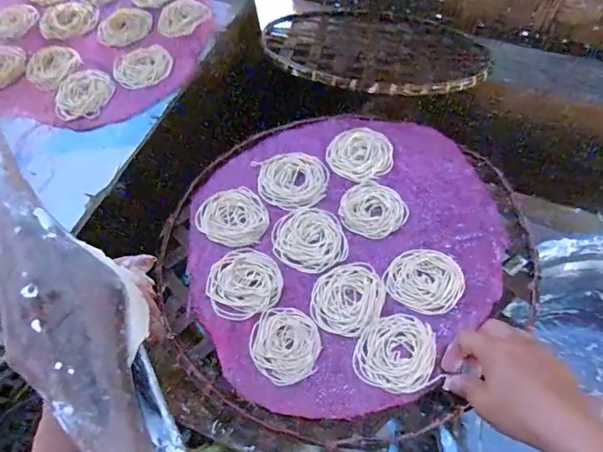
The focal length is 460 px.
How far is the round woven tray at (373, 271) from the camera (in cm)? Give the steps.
Edge pixels: (156, 281), (538, 281)
Physical size ≈ 40.4 cm
Size in pixels = 538 − 156 = 382 px
Distance = focal length × physical size ÷ size in pixels = 460 × 40.4 ÷ 382 = 48.6 cm
